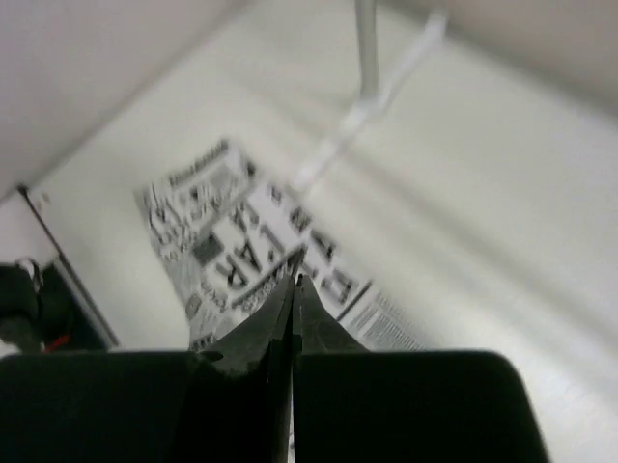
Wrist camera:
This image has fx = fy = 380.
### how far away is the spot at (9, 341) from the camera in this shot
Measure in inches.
19.2

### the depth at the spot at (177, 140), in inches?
25.7

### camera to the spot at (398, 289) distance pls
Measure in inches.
18.9

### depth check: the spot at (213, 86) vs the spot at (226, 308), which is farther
spot at (213, 86)

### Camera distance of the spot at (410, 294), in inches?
18.6

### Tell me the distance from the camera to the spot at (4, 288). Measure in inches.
17.9

